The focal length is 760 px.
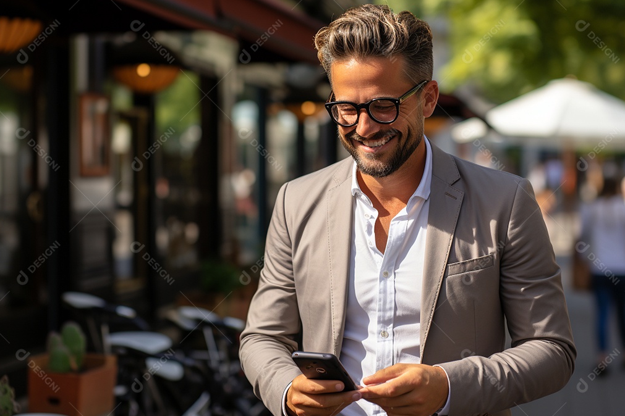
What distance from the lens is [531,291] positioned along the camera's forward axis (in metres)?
1.93

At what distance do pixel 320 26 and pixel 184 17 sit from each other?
2.41m

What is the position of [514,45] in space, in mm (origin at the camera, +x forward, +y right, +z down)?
(11777, 3125, -2526)

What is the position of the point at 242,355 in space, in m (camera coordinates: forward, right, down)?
(2.19, -0.20, 0.43)

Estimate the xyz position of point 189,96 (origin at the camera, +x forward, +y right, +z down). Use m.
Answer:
(9.87, -1.59, -1.45)

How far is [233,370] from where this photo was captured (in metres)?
5.54

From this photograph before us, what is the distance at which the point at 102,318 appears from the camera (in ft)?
16.8

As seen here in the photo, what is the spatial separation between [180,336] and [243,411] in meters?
1.18

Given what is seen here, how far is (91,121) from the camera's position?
23.8 ft

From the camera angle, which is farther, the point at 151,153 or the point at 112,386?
the point at 151,153

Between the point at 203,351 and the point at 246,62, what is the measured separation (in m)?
2.50

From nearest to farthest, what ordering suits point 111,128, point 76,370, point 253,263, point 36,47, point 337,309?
point 337,309, point 76,370, point 36,47, point 111,128, point 253,263

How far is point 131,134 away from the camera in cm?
854

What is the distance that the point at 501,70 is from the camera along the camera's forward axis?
40.6 feet

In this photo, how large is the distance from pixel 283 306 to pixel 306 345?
13 cm

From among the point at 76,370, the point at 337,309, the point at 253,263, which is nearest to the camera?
the point at 337,309

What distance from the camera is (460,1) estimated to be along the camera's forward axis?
1245 centimetres

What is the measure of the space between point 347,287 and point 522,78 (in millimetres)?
12664

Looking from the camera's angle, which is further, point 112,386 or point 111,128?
point 111,128

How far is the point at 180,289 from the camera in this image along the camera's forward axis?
375 inches

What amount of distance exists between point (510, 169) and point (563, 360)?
28625mm

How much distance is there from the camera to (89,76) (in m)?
7.36

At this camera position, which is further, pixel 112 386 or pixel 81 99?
pixel 81 99
